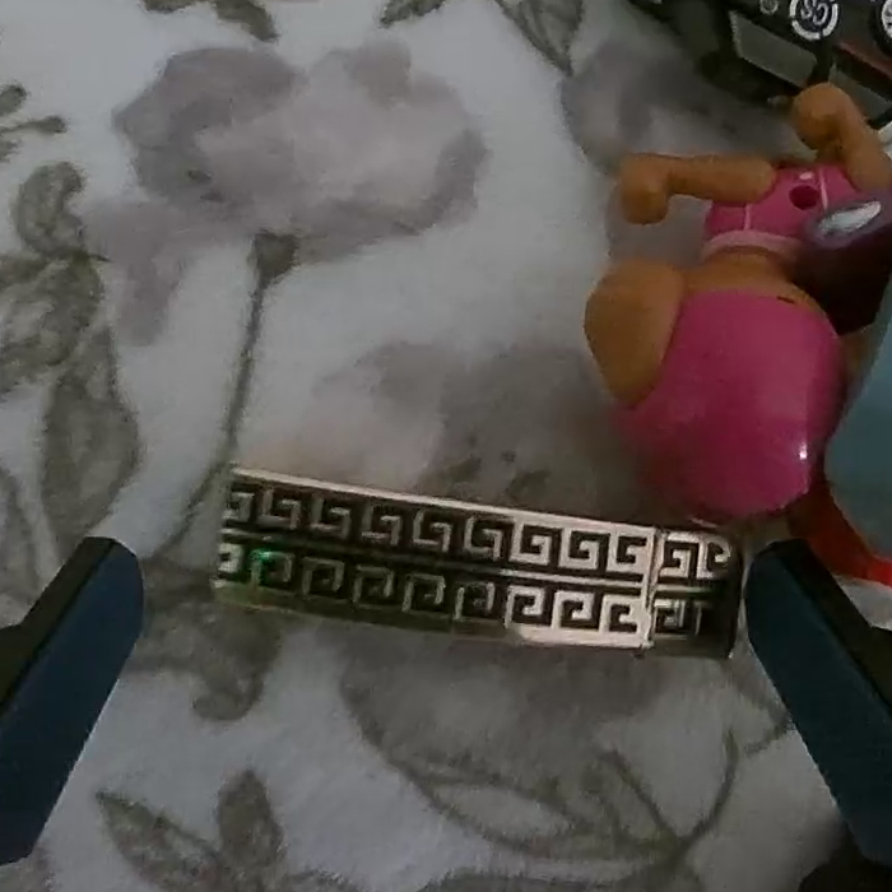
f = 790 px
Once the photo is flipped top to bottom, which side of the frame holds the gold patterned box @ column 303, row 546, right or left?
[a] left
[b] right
[a] left
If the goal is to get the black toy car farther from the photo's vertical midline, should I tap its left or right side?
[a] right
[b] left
[b] left
